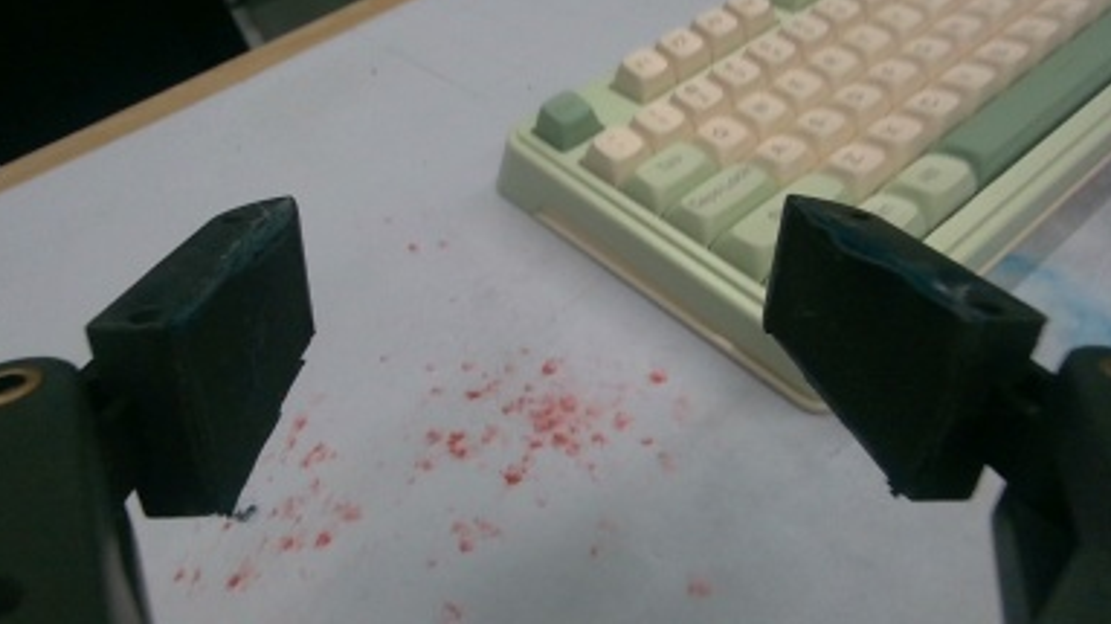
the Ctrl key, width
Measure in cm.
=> 2.0 centimeters
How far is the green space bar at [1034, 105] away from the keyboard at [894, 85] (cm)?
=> 3.6 centimeters
